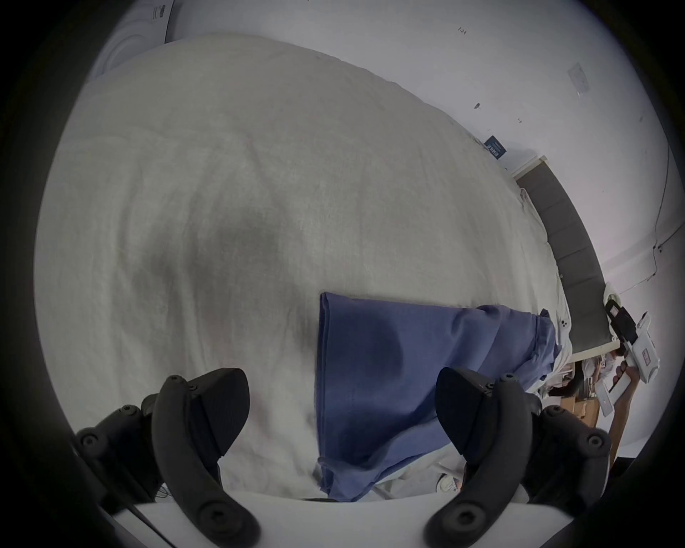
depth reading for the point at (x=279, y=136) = 7.2 in
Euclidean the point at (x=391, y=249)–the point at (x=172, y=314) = 7.5 in
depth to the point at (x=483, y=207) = 14.7 in
